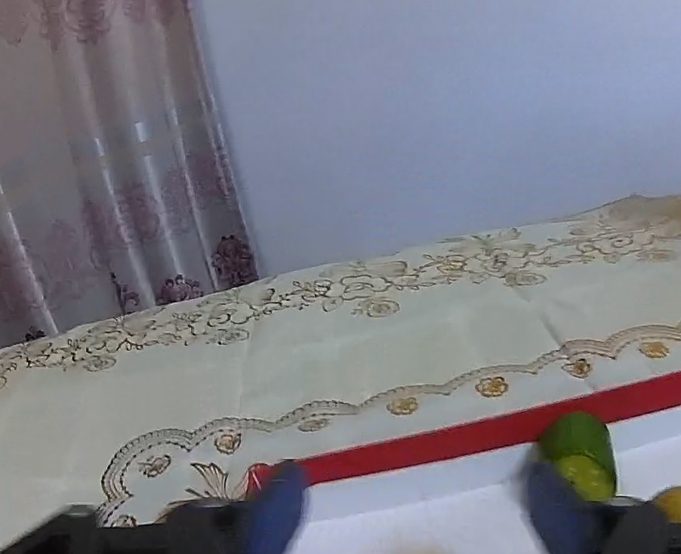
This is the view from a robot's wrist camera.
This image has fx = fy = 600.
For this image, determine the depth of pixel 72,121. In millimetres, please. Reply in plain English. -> Pixel 72,121 appears at a camera distance of 971 millimetres.
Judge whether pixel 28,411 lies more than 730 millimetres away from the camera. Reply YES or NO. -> NO
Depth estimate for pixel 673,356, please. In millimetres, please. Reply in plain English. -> Along the camera's viewing axis, pixel 673,356 is 317 millimetres out.
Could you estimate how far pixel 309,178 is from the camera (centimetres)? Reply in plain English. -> The distance from the camera to pixel 309,178 is 125.2 centimetres.
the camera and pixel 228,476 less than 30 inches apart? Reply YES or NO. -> YES
